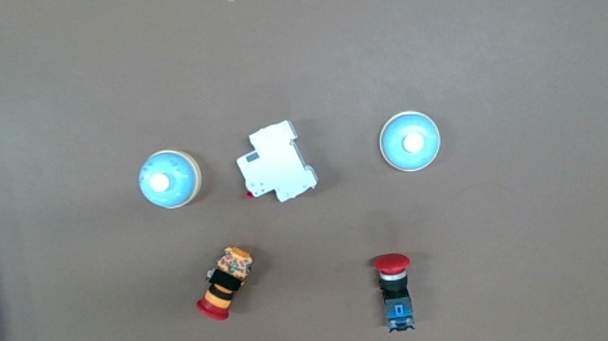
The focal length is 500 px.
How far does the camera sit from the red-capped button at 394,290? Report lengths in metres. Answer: 0.531 m
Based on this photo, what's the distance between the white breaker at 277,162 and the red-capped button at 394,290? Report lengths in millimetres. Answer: 183 mm
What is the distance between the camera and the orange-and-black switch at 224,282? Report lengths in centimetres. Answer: 54.0 cm
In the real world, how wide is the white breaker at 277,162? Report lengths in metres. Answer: 0.063 m
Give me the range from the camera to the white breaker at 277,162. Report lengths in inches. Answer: 20.2 in
